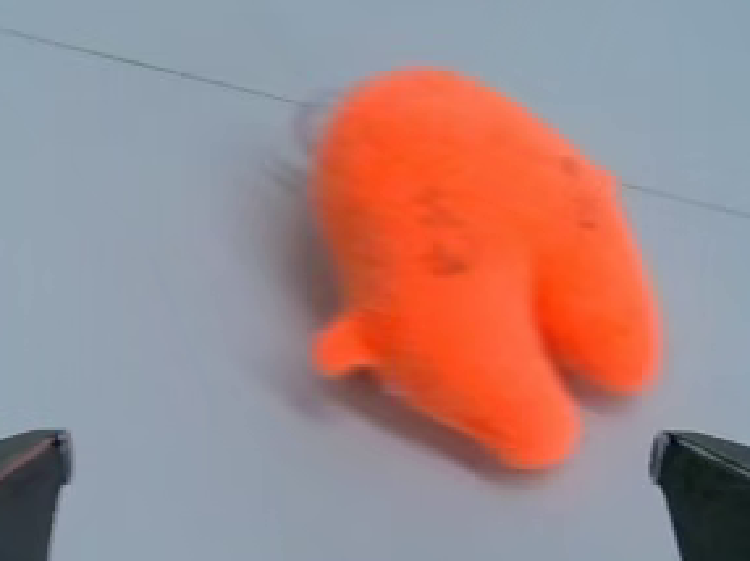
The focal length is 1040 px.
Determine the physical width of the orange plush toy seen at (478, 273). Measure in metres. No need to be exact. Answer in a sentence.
The orange plush toy seen at (478, 273) is approximately 0.10 metres in width.
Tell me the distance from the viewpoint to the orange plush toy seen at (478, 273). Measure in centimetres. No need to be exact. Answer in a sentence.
The range from the camera to the orange plush toy seen at (478, 273) is 23 centimetres.
